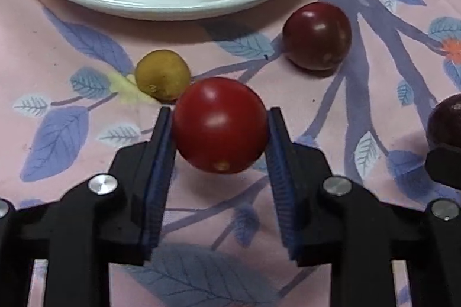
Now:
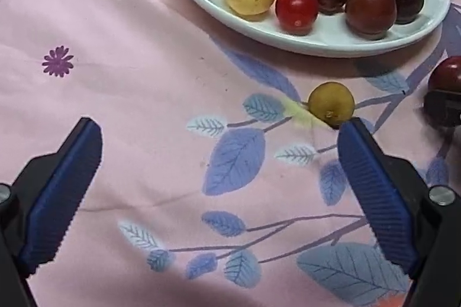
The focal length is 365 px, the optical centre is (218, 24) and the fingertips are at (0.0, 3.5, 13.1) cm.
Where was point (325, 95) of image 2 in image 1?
[148, 66]
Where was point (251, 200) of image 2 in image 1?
[66, 187]
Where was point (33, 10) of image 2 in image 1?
out of view
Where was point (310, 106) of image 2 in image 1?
[136, 80]
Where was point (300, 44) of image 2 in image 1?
[134, 8]
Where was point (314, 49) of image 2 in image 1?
[151, 13]
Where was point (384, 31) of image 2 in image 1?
out of view
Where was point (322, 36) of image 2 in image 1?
out of view
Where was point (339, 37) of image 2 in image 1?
out of view
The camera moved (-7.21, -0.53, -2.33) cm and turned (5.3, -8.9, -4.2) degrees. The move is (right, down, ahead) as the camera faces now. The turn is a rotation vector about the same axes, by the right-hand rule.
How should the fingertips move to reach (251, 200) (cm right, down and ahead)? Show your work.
In image 1: (66, 187)
Lens distortion: too large to triangulate
Estimated depth ~ 17.7 cm
Right of the camera ~ 1.7 cm
Down from the camera ~ 9.4 cm
From the fingertips = (right, down, depth) - fingertips = (1.7, 9.4, 17.7) - (0.0, 3.5, 13.1) = (1.7, 5.9, 4.6) cm
Between the fingers? no
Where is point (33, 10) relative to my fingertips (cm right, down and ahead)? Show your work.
In image 1: out of view, so can't triangulate
Estimated depth ~ 28.3 cm
Right of the camera ~ -15.8 cm
Down from the camera ~ -1.1 cm
From the fingertips = (right, down, depth) - fingertips = (-15.8, -1.1, 28.3) - (0.0, 3.5, 13.1) = (-15.8, -4.6, 15.2) cm
Between the fingers? no
